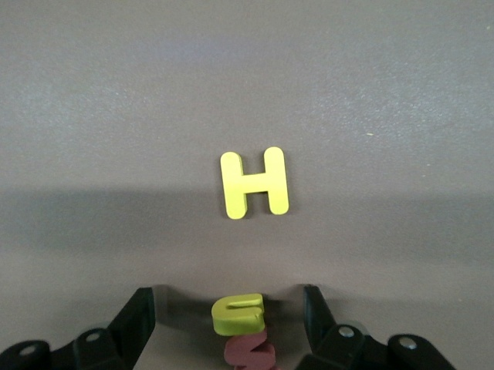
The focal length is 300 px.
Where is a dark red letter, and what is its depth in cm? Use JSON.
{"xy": [252, 351], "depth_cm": 14.5}
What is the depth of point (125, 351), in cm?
11.7
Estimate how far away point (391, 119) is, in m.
0.143
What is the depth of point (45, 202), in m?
0.154
